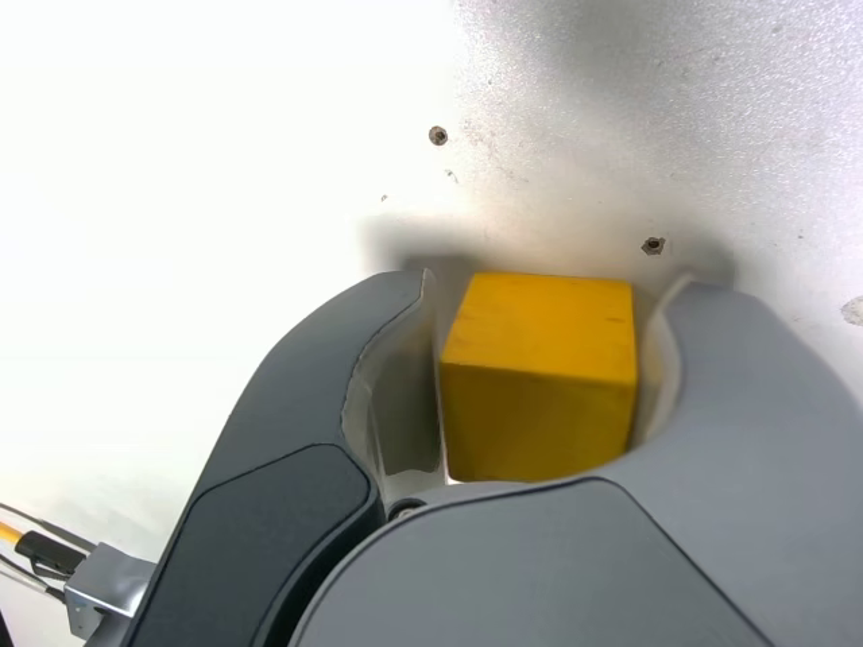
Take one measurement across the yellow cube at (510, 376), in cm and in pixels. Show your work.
Real size ≈ 3.9 cm
Endpoints: (441, 376), (637, 376)
Apparent size = 637 − 441 = 196 px
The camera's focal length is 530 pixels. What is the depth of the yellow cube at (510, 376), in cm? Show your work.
Depth = focal length × real size ÷ apparent size = 530 × 3.9 ÷ 196 = 10.5 cm
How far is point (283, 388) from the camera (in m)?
0.086
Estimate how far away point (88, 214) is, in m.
0.171
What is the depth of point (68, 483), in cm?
29.2
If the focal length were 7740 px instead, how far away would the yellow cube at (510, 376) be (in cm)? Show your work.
Depth = focal length × real size ÷ apparent size = 7740 × 3.9 ÷ 196 = 154.0 cm
